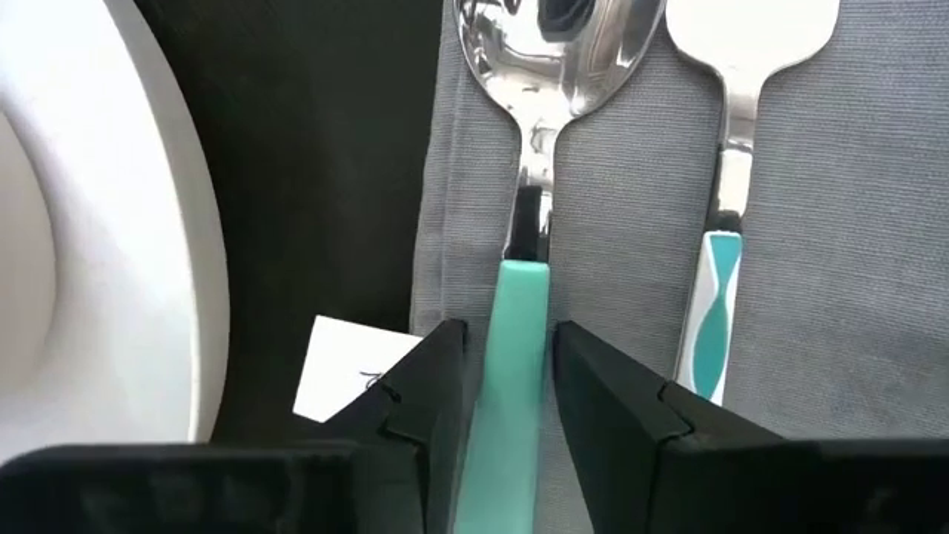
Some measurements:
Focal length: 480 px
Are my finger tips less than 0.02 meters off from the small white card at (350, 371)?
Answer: nope
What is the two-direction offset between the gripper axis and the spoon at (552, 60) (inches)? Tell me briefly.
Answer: Go 0.2 inches right and 2.4 inches up.
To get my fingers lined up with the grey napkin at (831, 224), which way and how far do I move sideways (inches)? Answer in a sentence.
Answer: The off-center distance of the grey napkin at (831, 224) from the gripper centerline is 2.3 inches right.
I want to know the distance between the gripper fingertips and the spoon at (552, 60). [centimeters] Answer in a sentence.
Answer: From the fingertips, the distance to the spoon at (552, 60) comes to 6.1 centimeters.
